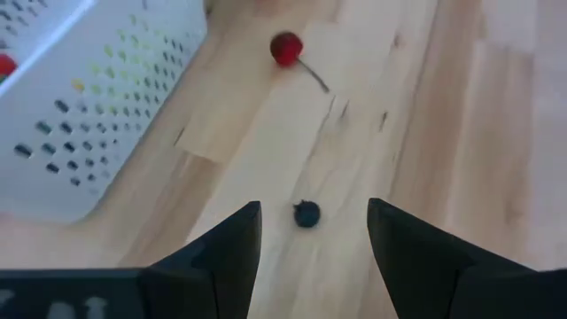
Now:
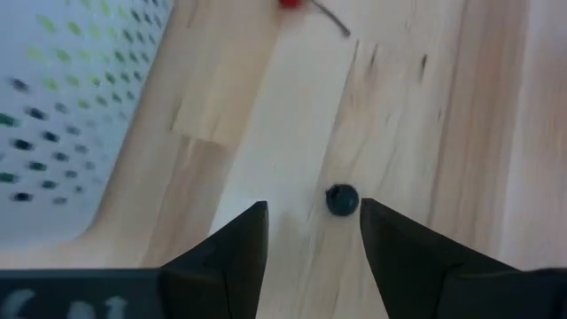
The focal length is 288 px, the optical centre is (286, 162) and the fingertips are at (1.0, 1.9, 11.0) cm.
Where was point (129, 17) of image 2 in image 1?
[161, 56]
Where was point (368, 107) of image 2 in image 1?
[337, 146]
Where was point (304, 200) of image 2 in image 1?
[276, 213]
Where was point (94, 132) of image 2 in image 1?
[113, 134]
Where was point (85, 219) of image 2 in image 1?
[88, 205]
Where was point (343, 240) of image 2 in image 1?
[305, 248]
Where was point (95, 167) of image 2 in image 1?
[107, 163]
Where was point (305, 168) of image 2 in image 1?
[280, 187]
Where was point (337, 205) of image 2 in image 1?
[302, 217]
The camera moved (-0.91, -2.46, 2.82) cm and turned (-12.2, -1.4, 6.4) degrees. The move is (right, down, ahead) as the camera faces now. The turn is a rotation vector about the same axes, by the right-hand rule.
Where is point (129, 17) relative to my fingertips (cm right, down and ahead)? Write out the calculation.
Match in image 1: (161, 56)
Lens distortion: small
With the camera's turn undone = (161, 56) rotated by (12.2, 1.4, -6.4) degrees = (141, -2)
Disparity in y = -2 − 17 = -19 px
Pixels from centre = -2 − 162 = -164 px
Depth = (focal length × move down − pixels from centre × move ahead) ÷ disparity = (288 × (-2.46) − (-164) × 2.82) ÷ (-19) = (-708.48 − (-462.48)) ÷ (-19) = -246 ÷ (-19) = 12.9 cm
Right of the camera = (x − centre x) × depth ÷ focal length = (129 − 286) × 12.9 ÷ 288 = -7.0 cm
Down from the camera = (y − centre y) × depth ÷ focal length = (17 − 162) × 12.9 ÷ 288 = -6.5 cm
From the fingertips = (right, down, depth) − fingertips = (-7.0, -6.5, 12.9) − (1.0, 1.9, 11.0) = (-8.0, -8.4, 1.9) cm
Would closing now pinch that exact spot? no
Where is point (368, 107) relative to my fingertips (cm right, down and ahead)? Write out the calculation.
Match in image 1: (337, 146)
Lens distortion: small
With the camera's turn undone = (337, 146) rotated by (12.2, 1.4, -6.4) degrees = (341, 76)
Disparity in y = 76 − 107 = -31 px
Pixels from centre = 76 − 162 = -86 px
Depth = (focal length × move down − pixels from centre × move ahead) ÷ disparity = (288 × (-2.46) − (-86) × 2.82) ÷ (-31) = (-708.48 − (-242.52)) ÷ (-31) = -465.96 ÷ (-31) = 15.0 cm
Right of the camera = (x − centre x) × depth ÷ focal length = (368 − 286) × 15.0 ÷ 288 = 4.3 cm
Down from the camera = (y − centre y) × depth ÷ focal length = (107 − 162) × 15.0 ÷ 288 = -2.9 cm
From the fingertips = (right, down, depth) − fingertips = (4.3, -2.9, 15.0) − (1.0, 1.9, 11.0) = (3.3, -4.8, 4.0) cm
Would closing now pinch that exact spot? no
